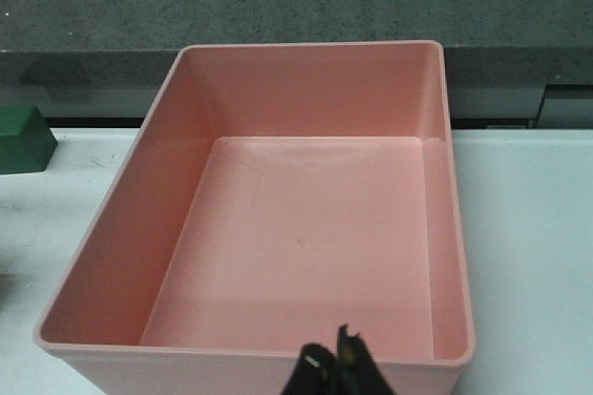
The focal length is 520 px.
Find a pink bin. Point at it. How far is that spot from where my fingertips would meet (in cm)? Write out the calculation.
Where the fingertips would meet: at (338, 382), depth ≈ 11.7 cm
Pink bin: at (278, 209), depth ≈ 47.3 cm
Ahead = object depth - fingertip depth = 47.3 - 11.7 = 35.6 cm
Right of the fingertips ≈ -4.6 cm
Down from the fingertips ≈ -6.0 cm
Straight-line distance = √(ahead² + right² + down²) = √(35.6² + (-4.6)² + (-6.0)²) = 36.4 cm
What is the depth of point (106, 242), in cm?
34.7
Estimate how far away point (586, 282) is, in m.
0.403
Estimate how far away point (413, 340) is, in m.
0.376
